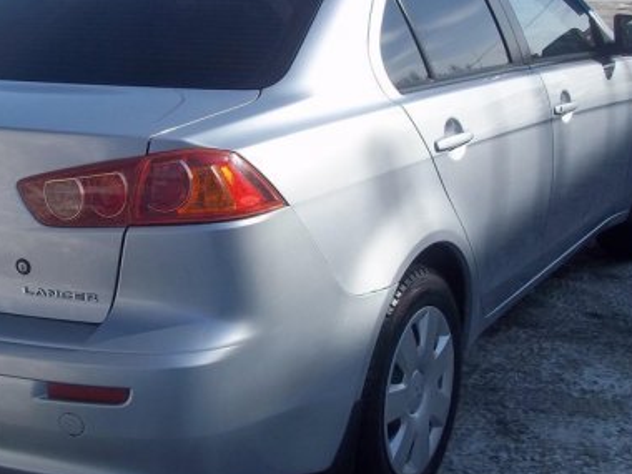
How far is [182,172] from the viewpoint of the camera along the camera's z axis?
90.6 inches

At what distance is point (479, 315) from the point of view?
3.40 meters

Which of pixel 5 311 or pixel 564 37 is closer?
pixel 5 311

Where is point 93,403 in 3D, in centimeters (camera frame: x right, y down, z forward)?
(-49, 37, 228)

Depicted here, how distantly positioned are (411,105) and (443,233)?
38 centimetres

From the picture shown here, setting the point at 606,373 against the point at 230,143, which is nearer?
the point at 230,143

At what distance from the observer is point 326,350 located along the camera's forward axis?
99.6 inches

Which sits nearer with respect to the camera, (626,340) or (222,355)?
(222,355)

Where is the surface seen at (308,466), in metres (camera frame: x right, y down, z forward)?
(-0.02, 0.56, 2.58)

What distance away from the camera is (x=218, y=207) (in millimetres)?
2312

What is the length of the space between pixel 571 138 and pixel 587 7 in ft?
3.24

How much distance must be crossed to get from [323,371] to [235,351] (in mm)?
314

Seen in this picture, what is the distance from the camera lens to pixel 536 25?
4102 millimetres

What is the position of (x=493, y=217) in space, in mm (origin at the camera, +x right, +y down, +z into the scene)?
(566, -66, 3366)

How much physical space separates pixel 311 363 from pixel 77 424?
0.57 meters

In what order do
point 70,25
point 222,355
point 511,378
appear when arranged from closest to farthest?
1. point 222,355
2. point 70,25
3. point 511,378

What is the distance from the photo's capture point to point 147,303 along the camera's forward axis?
90.3 inches

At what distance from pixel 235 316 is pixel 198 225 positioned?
0.22 meters

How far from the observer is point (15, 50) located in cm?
299

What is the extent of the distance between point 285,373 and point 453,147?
40.4 inches

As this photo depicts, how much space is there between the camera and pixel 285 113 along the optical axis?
257 centimetres

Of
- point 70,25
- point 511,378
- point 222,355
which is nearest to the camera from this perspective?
point 222,355

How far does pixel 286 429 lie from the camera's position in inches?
97.8
